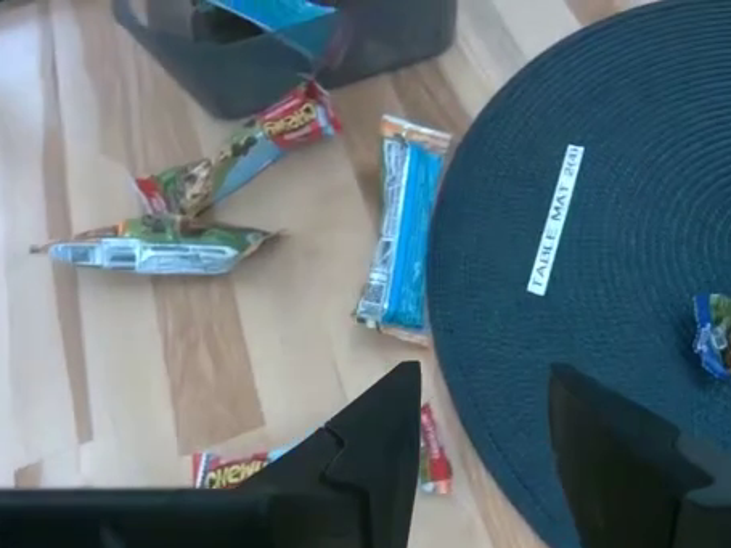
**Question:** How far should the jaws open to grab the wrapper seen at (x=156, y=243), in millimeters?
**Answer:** It's about 33 mm across.

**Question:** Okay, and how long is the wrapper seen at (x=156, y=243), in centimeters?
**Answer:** Approximately 12.0 cm.

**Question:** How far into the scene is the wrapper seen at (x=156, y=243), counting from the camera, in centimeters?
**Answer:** Estimated at 29.4 cm.

